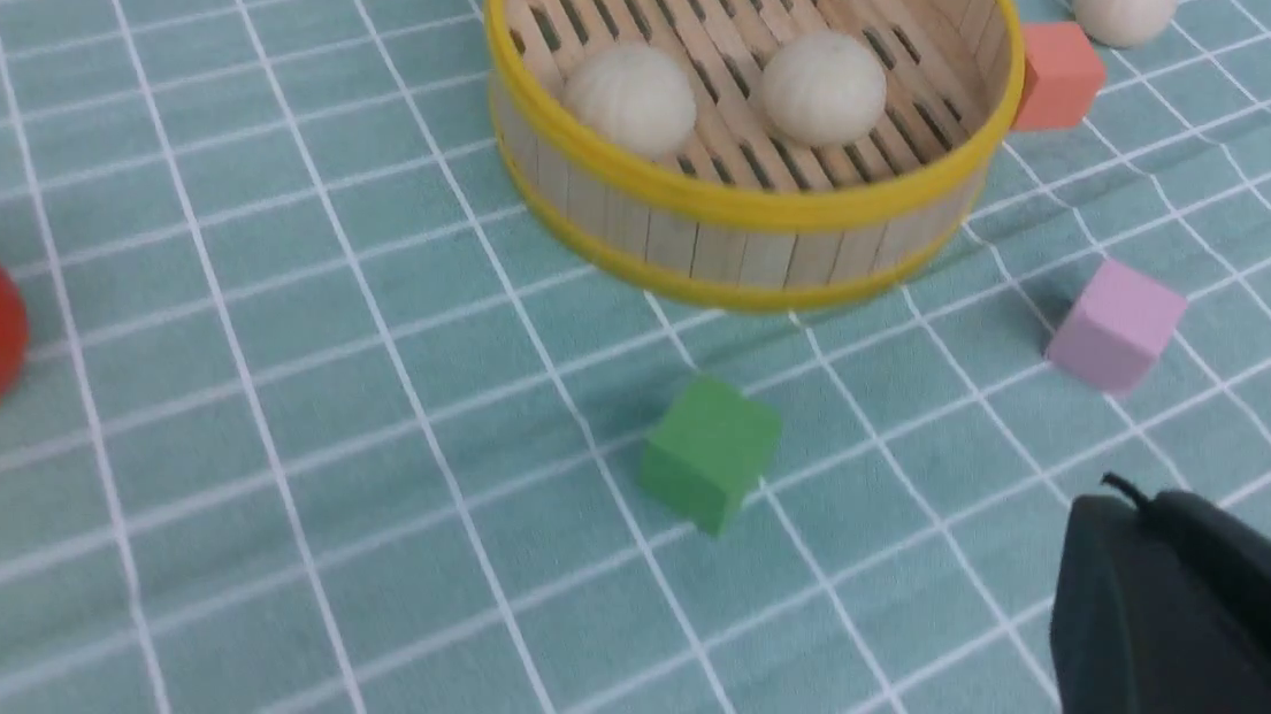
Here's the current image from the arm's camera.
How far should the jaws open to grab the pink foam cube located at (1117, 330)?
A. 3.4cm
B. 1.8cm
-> A
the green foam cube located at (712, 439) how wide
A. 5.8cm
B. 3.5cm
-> B
